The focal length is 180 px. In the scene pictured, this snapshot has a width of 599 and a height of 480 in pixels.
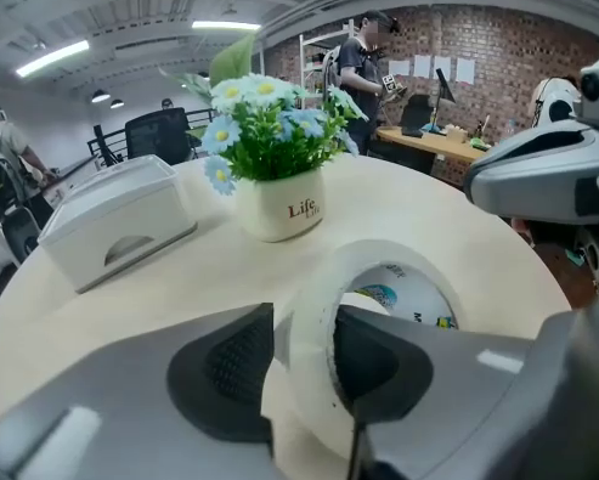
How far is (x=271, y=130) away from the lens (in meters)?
0.14

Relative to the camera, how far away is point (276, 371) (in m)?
0.12

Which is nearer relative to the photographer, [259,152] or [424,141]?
[259,152]

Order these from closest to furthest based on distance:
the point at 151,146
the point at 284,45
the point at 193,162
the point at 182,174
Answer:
the point at 182,174, the point at 193,162, the point at 151,146, the point at 284,45

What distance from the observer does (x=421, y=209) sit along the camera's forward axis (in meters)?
0.29

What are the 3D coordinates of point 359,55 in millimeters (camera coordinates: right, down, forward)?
(383, -1118, 764)

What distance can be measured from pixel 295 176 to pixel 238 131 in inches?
3.04

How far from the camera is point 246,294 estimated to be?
173 millimetres

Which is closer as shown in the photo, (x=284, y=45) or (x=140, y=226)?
(x=140, y=226)

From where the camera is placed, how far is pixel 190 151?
1.03m

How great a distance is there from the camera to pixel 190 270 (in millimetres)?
192

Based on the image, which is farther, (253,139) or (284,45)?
(284,45)

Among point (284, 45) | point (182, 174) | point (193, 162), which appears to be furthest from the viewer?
point (284, 45)

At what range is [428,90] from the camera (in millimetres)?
1547

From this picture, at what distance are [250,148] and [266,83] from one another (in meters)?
0.06

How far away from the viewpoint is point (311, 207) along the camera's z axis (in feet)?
0.73

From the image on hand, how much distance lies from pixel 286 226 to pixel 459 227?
10.98 inches

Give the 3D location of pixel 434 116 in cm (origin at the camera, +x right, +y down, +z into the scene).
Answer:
(110.3, -95.6, 107.6)

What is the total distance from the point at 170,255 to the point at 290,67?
4279mm

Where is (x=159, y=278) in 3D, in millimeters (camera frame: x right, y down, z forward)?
(-158, 49, 179)

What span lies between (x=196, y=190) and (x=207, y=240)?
18.3 centimetres

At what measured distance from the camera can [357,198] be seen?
314 mm

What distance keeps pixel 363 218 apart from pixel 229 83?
24.0 cm
